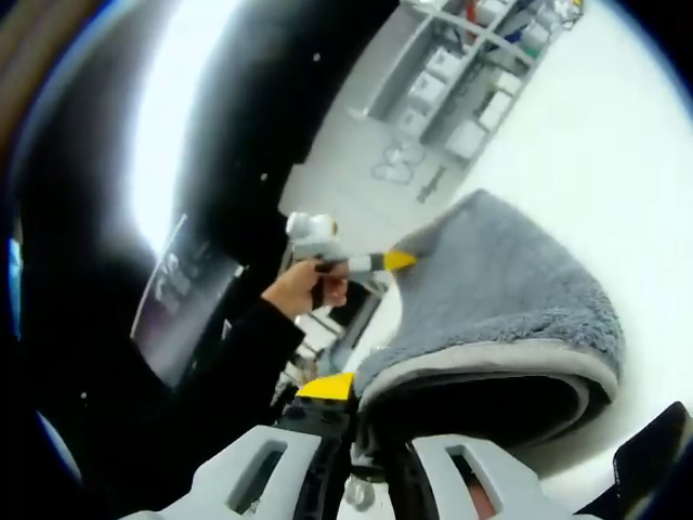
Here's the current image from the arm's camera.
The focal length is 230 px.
Q1. How far away from the viewer does pixel (x=179, y=191) sit?
A1. approximately 5.1 ft

Q2. When you look at this picture and think about how far things are from the camera, which would you say is nearer, pixel (x=266, y=309) or pixel (x=475, y=141)?
A2. pixel (x=266, y=309)

Q3. In this photo, does pixel (x=267, y=100) lie less than 10 ft from the point the shot was taken from?
A3. yes

